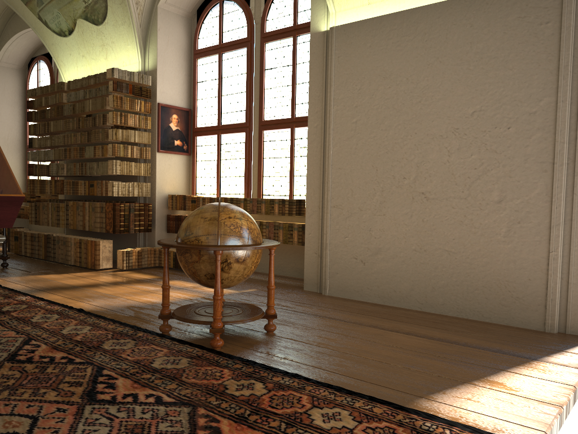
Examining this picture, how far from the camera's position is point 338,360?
4.52 meters

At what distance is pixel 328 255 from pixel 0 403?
494cm

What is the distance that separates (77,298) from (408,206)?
4696 millimetres

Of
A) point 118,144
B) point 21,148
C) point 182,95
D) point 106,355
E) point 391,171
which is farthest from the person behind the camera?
point 21,148

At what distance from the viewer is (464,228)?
625cm

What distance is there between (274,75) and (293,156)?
1628 millimetres

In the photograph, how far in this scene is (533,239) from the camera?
5.76m

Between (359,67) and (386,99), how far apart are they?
0.67 meters

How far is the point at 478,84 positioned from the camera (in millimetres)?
6097

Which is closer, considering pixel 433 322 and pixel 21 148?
pixel 433 322

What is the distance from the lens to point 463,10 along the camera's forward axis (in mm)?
6182

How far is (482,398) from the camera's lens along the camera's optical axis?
3.72 meters

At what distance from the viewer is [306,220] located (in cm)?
789

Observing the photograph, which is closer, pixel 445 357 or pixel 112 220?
pixel 445 357

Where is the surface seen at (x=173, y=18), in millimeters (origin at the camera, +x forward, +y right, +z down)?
(10383, -2395, -4324)

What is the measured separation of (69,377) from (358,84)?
5.30 metres

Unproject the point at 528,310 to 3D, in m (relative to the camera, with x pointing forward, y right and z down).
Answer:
(5.82, 2.79, 0.97)

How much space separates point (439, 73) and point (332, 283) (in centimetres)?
328

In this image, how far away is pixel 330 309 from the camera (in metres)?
6.61

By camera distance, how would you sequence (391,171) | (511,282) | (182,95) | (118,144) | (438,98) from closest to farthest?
1. (511,282)
2. (438,98)
3. (391,171)
4. (118,144)
5. (182,95)

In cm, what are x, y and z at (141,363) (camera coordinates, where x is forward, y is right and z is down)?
(424, -124, 115)

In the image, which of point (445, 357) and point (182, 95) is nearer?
point (445, 357)

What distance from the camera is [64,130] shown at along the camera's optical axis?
1067cm
